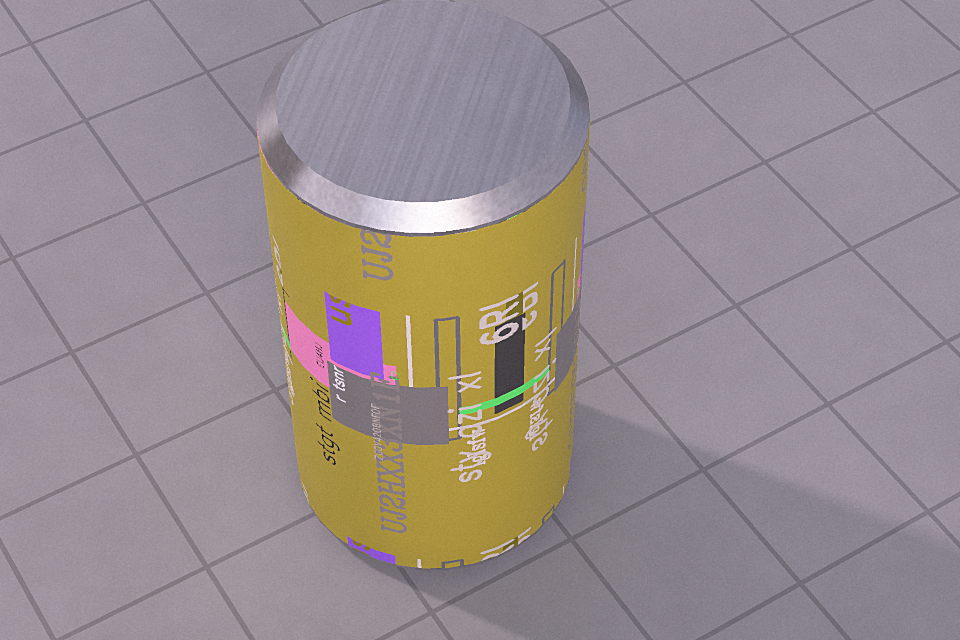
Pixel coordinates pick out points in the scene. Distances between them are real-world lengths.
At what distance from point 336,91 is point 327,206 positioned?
0.094 ft

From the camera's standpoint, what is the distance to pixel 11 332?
50.8cm

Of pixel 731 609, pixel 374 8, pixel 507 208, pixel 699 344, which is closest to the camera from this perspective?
pixel 507 208

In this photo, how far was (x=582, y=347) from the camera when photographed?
504 millimetres

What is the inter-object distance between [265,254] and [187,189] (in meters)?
0.034

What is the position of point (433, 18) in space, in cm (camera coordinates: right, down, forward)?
(-0.9, -6.2, 40.2)

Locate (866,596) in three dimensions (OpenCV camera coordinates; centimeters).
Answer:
(8.9, 6.4, 45.5)

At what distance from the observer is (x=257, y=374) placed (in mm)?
498

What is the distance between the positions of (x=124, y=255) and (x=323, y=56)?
0.149m

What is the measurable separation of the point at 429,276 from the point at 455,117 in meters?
0.032

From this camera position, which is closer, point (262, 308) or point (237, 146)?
point (262, 308)

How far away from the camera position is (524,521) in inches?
17.85

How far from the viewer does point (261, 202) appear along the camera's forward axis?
538 mm

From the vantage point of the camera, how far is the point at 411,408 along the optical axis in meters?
0.409

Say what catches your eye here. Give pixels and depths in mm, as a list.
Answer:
- can [428, 275]: 378 mm

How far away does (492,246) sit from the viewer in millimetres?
375

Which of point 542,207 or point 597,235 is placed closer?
point 542,207

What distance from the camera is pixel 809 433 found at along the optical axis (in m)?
0.486
